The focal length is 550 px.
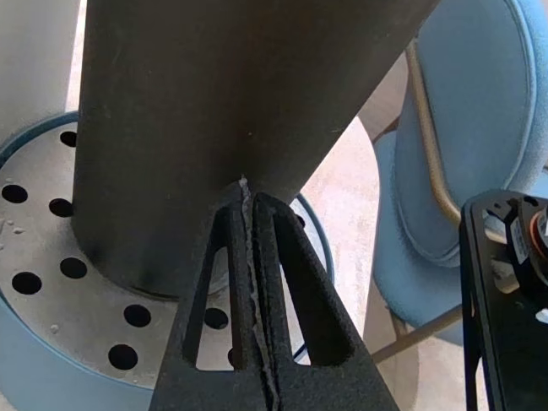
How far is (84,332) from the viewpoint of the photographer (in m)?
0.152

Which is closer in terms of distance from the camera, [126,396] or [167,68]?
[167,68]

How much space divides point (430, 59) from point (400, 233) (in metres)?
0.252

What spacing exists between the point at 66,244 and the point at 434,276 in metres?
0.703

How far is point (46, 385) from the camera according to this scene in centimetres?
15.5

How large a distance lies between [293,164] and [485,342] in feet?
0.887

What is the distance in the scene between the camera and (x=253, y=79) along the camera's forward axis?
0.111 m

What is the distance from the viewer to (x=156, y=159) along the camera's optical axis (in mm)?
126

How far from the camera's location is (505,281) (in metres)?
0.396

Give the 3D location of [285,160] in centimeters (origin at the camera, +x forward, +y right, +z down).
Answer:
(12.9, 0.2, -1.0)

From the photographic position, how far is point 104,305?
16.0 cm

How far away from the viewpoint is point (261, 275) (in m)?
0.103

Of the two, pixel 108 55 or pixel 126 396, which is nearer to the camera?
pixel 108 55

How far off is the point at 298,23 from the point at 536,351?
31.8 cm

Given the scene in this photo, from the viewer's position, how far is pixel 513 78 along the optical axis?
0.610m

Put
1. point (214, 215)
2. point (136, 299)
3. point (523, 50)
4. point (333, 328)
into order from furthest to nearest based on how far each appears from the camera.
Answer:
1. point (523, 50)
2. point (136, 299)
3. point (214, 215)
4. point (333, 328)

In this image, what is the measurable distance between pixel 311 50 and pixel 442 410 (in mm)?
1231

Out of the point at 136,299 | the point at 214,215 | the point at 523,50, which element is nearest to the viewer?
the point at 214,215

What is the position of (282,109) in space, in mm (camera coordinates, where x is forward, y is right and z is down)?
(117, 1, -20)

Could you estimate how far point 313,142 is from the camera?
129 mm

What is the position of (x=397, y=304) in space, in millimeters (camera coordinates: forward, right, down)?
(853, 180, 148)

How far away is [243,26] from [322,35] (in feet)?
0.048
